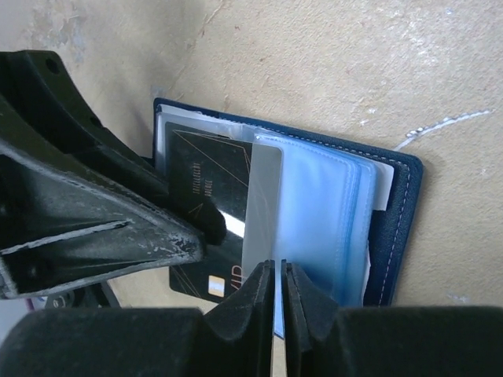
(1) How far is the card holder at (x=391, y=220) from the end effector fingertips? No need to be exact.
Solution: The Euclidean distance from the gripper fingertips to the card holder at (x=391, y=220) is 54 millimetres.
